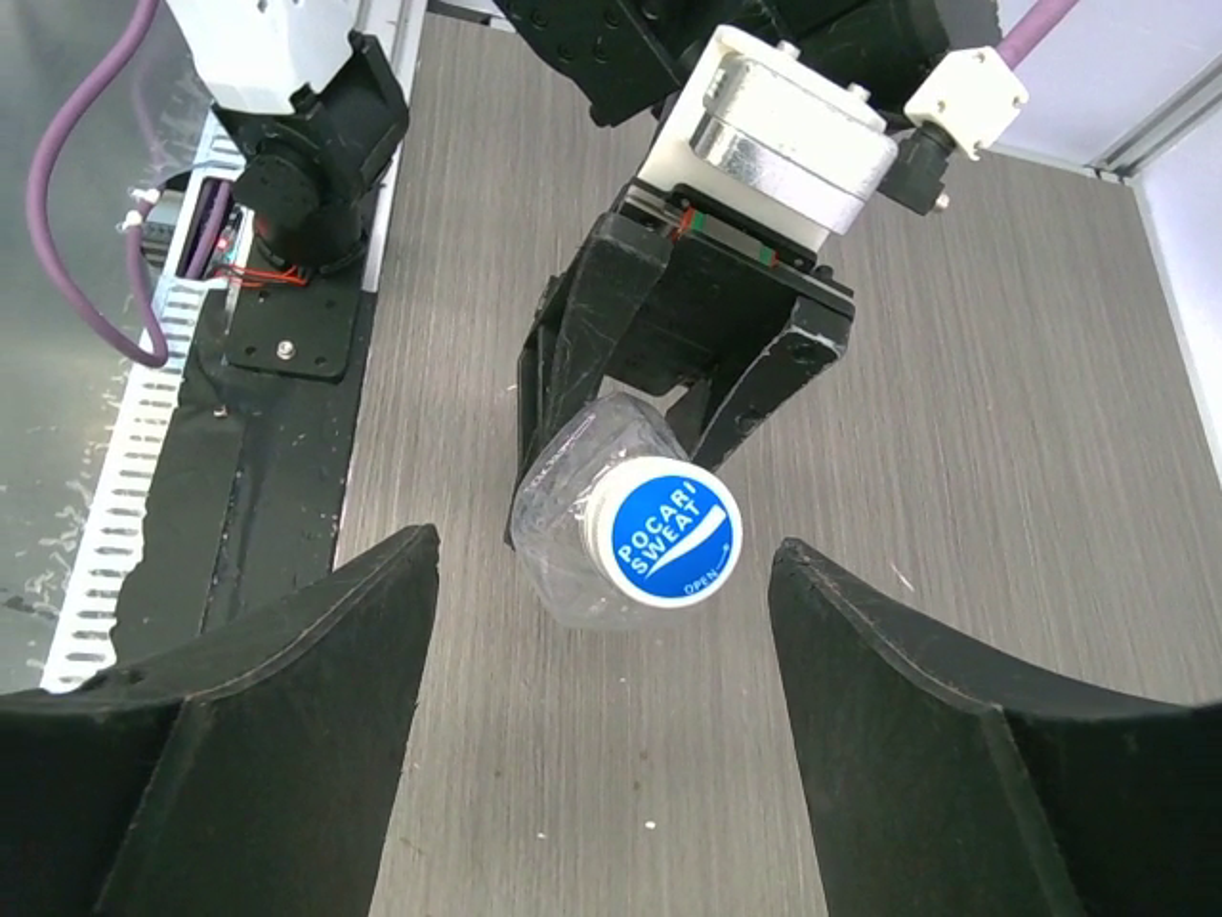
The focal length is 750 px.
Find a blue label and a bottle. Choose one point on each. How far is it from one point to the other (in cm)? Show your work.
Blue label: pixel (673, 530), depth ≈ 14.3 cm
Bottle: pixel (625, 533), depth ≈ 14.3 cm
Gap across the image ≈ 0.9 cm
Depth gap = 14.3 − 14.3 = 0.0 cm
Straight-line distance = √(gap across the image² + depth gap²) = √(0.9² + 0.0²) = 0.9 cm
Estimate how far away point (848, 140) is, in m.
0.164
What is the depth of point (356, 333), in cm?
47.8
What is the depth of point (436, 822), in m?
0.393
